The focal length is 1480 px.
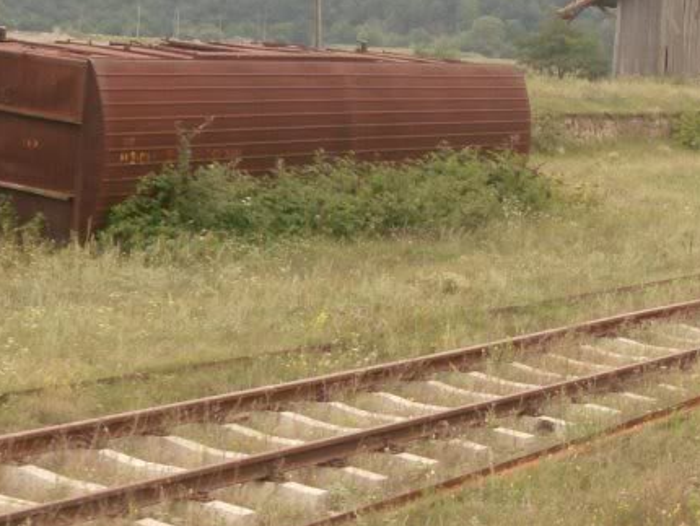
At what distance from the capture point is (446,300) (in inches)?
636

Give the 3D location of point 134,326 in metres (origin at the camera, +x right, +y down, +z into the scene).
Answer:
(-2.07, 0.61, 14.14)

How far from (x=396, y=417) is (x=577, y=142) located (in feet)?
77.0

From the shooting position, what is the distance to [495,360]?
13.3 meters

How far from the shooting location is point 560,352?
14.1 m

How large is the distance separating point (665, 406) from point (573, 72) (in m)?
42.8

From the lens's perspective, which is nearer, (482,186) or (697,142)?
(482,186)

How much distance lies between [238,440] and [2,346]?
3439 mm

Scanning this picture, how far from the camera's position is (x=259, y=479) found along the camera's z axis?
958 centimetres

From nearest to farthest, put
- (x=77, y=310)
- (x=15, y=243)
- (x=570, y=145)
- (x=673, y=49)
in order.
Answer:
(x=77, y=310) → (x=15, y=243) → (x=570, y=145) → (x=673, y=49)

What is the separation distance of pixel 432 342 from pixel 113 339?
3007mm

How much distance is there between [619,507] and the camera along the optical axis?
904 cm

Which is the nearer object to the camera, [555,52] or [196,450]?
[196,450]

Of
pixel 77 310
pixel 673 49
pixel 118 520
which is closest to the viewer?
pixel 118 520

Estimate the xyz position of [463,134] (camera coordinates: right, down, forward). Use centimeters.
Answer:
(177, -202, 2328)

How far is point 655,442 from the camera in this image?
10.7m

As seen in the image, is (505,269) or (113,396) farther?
(505,269)

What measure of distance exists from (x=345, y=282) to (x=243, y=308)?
2.20m

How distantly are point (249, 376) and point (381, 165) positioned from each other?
378 inches

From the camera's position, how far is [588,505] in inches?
359

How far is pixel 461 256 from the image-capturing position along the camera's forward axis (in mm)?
19450

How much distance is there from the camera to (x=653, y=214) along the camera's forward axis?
24.5m

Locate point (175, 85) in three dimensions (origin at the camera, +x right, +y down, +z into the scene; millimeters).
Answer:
(-2245, -2276, 18851)
